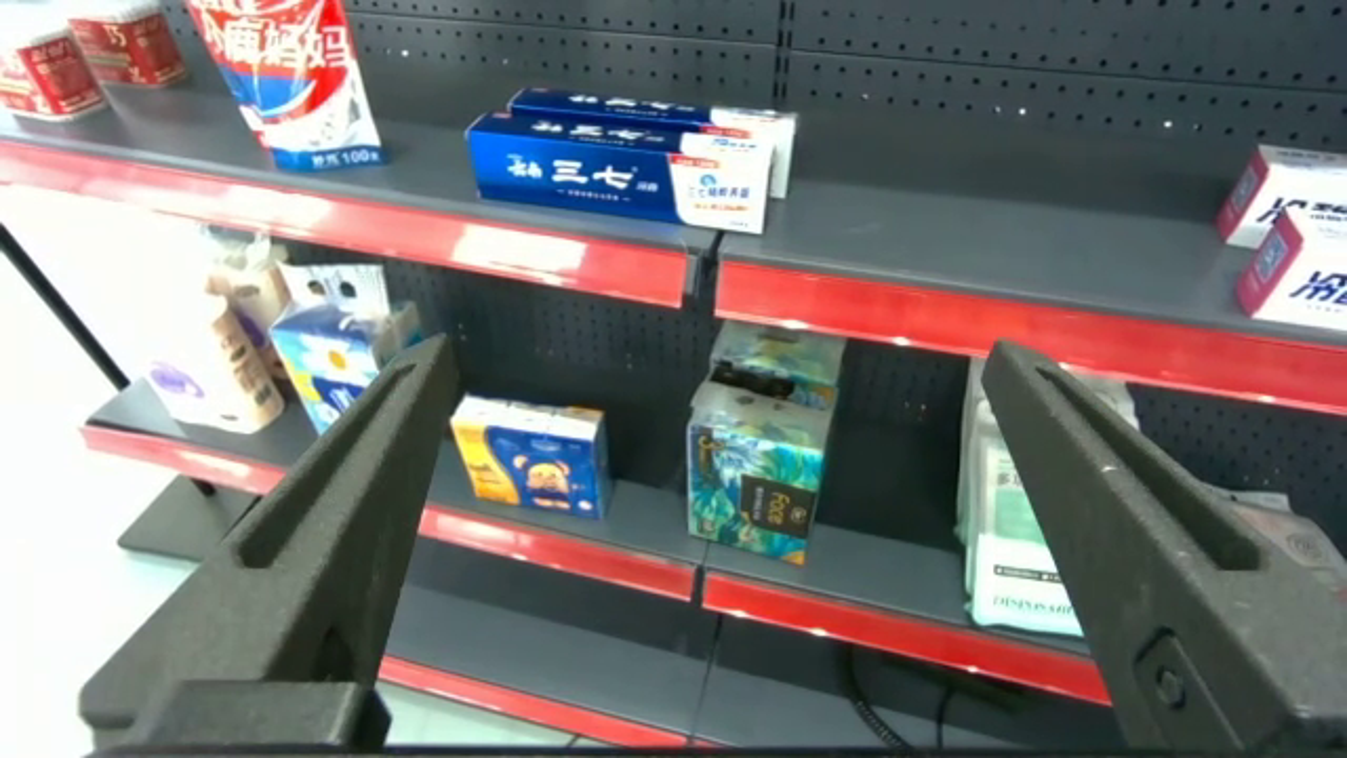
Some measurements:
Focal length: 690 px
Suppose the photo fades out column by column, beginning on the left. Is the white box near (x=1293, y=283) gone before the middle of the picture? No.
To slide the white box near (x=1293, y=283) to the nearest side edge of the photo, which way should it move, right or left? Right.
